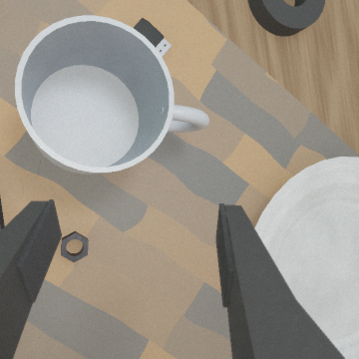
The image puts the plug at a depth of 28.3 centimeters.
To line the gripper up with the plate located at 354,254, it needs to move 19.0 centimeters to the right.
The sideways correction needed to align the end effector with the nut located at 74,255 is 6.4 centimeters to the left.
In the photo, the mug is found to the left of the gripper.
